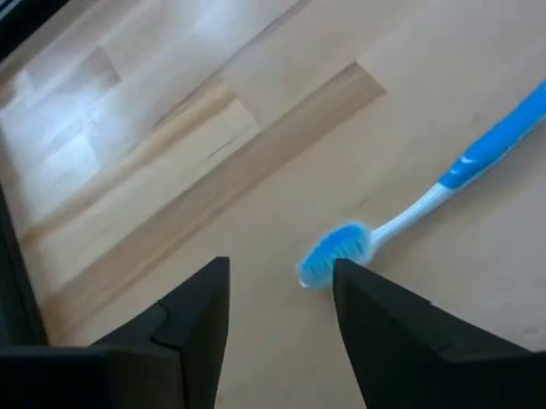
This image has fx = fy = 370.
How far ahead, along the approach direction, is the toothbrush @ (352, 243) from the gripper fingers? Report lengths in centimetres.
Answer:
3.1 centimetres
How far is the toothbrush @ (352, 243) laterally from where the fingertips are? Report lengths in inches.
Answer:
right 1.2 inches
